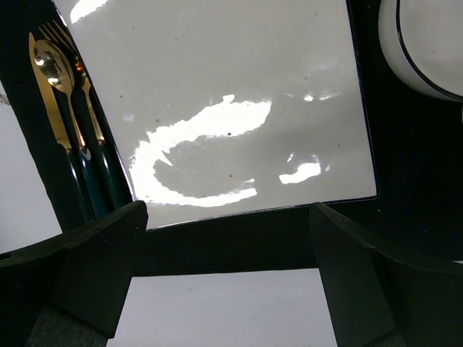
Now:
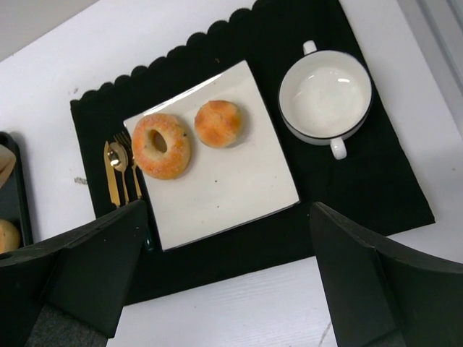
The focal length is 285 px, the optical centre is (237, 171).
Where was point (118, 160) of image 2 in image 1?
[57, 77]
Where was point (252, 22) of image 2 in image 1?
out of view
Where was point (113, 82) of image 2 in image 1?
out of view
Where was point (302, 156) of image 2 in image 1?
[396, 114]
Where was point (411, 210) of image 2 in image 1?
out of view
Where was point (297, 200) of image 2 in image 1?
[374, 194]
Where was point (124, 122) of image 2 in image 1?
out of view
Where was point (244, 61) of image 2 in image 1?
out of view
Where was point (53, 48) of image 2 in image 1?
out of view
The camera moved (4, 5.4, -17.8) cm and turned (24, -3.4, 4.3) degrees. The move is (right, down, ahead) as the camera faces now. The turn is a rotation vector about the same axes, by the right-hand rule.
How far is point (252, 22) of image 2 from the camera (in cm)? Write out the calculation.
In image 1: out of view, so can't triangulate
Depth ≈ 41.6 cm
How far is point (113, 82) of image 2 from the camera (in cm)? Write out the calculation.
In image 1: out of view, so can't triangulate
Depth ≈ 49.0 cm
